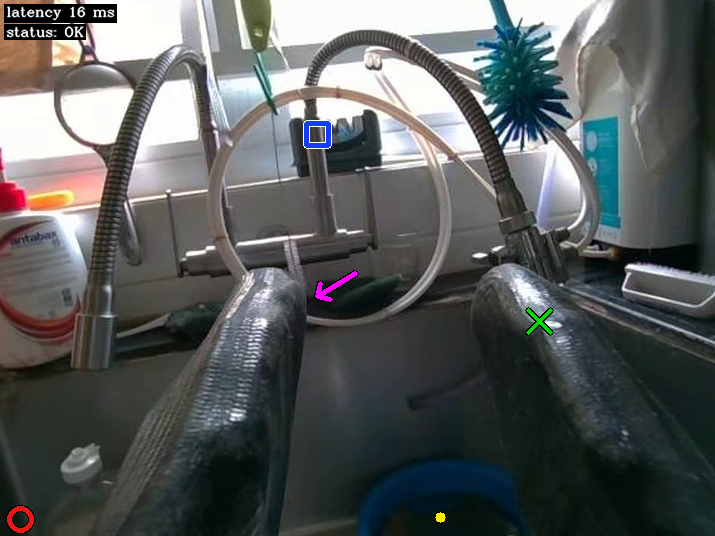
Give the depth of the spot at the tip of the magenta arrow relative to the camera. 49.9 cm
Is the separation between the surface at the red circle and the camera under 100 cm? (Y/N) Y
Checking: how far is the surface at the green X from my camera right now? 7.4 cm
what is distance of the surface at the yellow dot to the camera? 47.1 cm
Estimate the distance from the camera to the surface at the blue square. 46.0 cm
